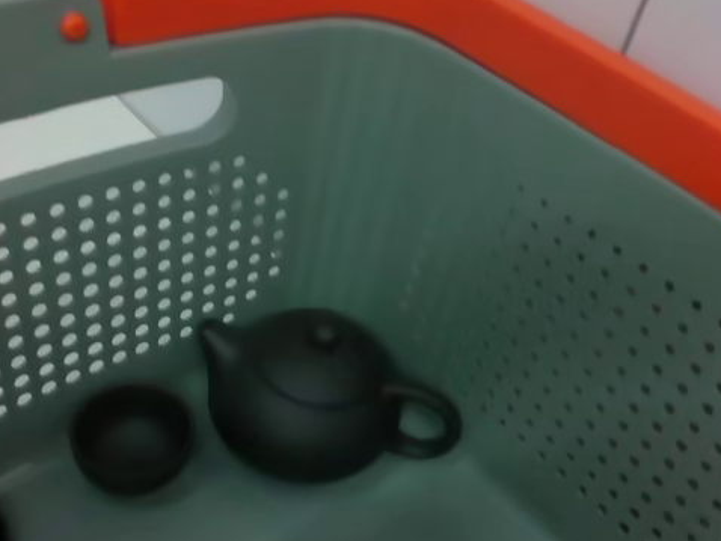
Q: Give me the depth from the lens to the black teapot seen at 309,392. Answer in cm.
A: about 35.7 cm
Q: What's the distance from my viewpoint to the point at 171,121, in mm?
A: about 552 mm
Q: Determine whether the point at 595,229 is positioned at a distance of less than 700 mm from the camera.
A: yes
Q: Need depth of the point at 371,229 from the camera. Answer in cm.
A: about 38.3 cm
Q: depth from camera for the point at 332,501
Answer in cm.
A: about 37.4 cm
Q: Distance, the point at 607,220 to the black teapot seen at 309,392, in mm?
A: about 130 mm
